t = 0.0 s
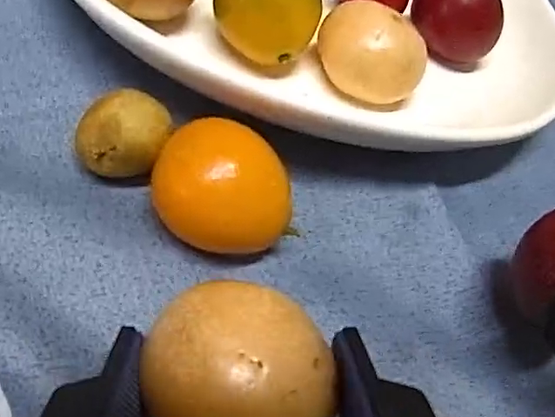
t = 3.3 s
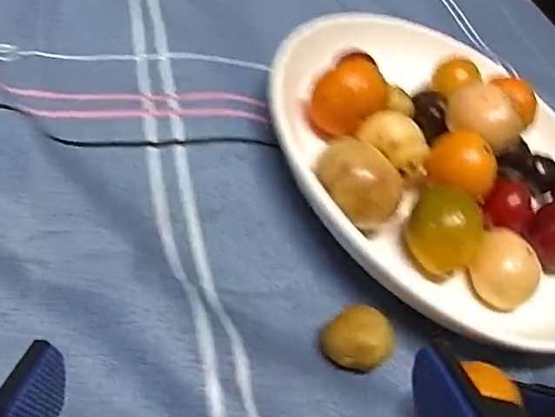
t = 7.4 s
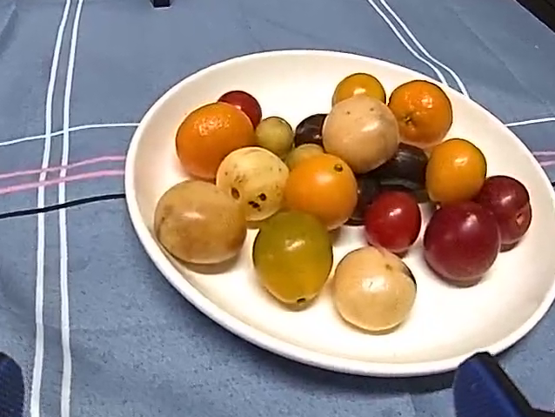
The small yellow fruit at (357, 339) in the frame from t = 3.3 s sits 20.1 cm from the camera.
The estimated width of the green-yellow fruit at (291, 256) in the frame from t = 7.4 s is 3.8 cm.
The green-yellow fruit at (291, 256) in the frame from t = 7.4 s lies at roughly 24.1 cm from the camera.
